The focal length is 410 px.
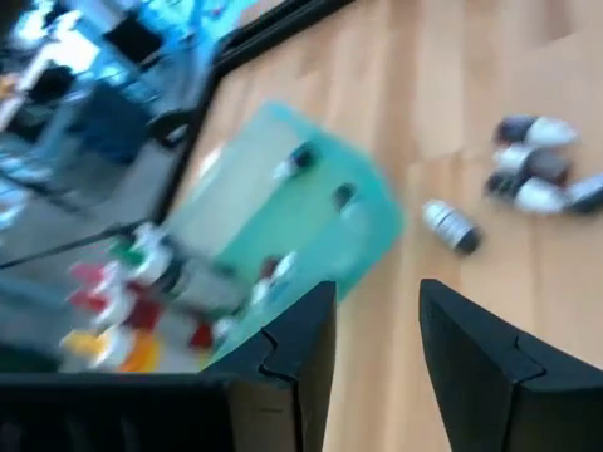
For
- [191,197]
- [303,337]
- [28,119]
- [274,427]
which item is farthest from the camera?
[28,119]

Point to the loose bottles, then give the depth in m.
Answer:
(542, 163), 0.235 m

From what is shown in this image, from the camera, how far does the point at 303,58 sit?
0.539 meters

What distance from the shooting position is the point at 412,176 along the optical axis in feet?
1.056

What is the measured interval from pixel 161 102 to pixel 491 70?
3668 millimetres

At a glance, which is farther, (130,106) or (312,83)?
(130,106)

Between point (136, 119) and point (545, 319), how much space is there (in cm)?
353.8

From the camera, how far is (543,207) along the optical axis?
8.96 inches

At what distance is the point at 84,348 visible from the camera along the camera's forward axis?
0.298m

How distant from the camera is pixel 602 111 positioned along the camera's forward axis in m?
0.242

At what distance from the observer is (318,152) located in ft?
1.328

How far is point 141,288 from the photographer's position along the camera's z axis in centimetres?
34.9

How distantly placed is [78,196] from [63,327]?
1179mm

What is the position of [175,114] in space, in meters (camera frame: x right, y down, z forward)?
(-0.186, -0.165, 0.628)

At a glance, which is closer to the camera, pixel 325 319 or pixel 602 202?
pixel 325 319

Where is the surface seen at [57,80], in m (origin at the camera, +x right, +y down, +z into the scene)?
(-1.880, -1.124, 3.348)

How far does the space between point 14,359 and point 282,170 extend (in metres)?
2.682

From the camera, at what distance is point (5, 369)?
2.391 meters
